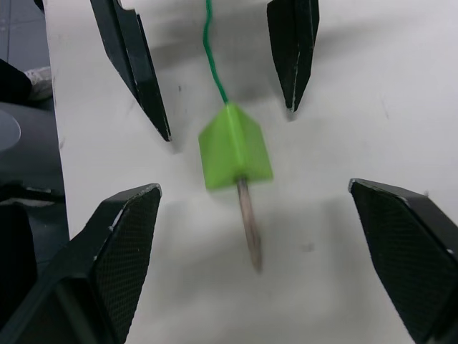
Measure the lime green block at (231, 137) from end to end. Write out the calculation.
Physical size ≈ 3.2 cm
Edges: (226, 104), (238, 178)
Size in the image = √((238 − 226)² + (178 − 104)²) = 75 px
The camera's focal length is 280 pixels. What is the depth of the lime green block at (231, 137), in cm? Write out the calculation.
Distance = focal length × physical size / size in the image = 280 × 3.2 / 75 = 11.9 cm
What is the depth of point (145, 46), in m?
0.109
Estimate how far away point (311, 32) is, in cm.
11.8
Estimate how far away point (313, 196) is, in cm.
13.0
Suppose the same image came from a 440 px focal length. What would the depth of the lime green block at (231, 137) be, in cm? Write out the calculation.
Distance = focal length × physical size / size in the image = 440 × 3.2 / 75 = 18.8 cm
